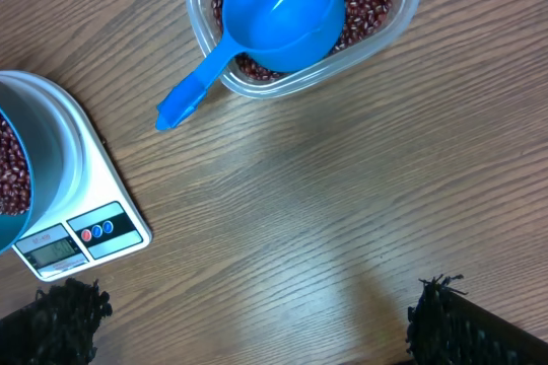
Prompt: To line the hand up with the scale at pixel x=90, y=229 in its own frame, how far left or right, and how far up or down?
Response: Left: 18.5 cm, down: 12.5 cm

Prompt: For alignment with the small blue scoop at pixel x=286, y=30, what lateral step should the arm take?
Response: Right: 1.8 cm

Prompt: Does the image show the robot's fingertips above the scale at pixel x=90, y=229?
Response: No

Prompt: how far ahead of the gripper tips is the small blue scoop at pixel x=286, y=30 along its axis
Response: Approx. 18.6 cm

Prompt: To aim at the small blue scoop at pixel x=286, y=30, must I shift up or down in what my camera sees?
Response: Up

